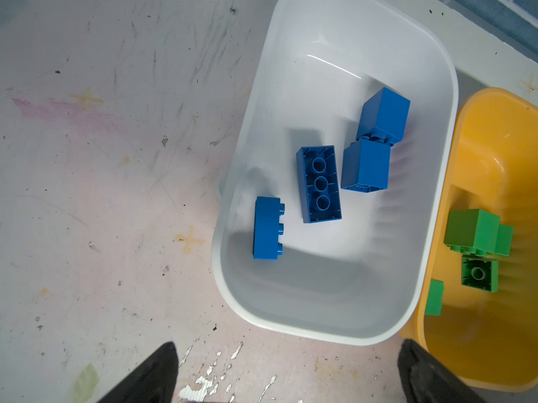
Query: To drag the yellow tub located at (514,174) away from the centre of the photo, which way should it be pulled, right or left?
Result: right
Query: Rotate this picture by 180°. Which side is the green brick located at (435,293) on relative to the blue brick located at (314,158), right or left?
Result: left
Query: To tow the green brick located at (435,293) farther from the blue brick located at (314,158), which way should the robot drag it, right or left?
Result: right
